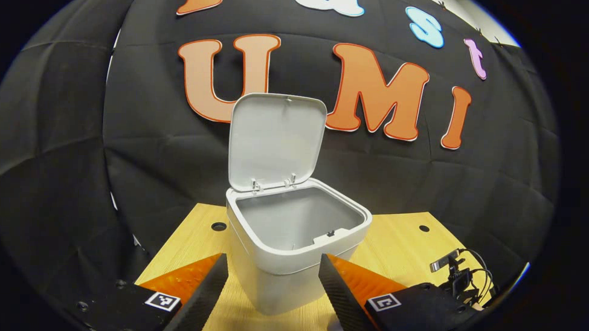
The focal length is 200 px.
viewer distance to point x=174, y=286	0.074 m
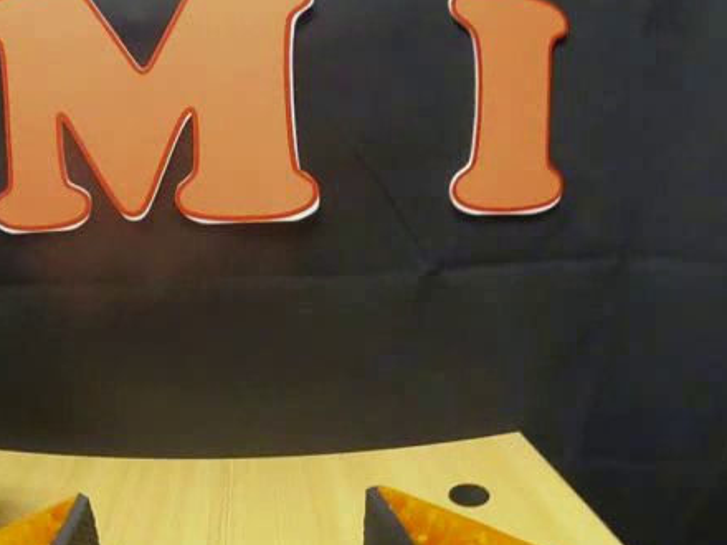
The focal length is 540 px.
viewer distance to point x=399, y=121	0.519 m
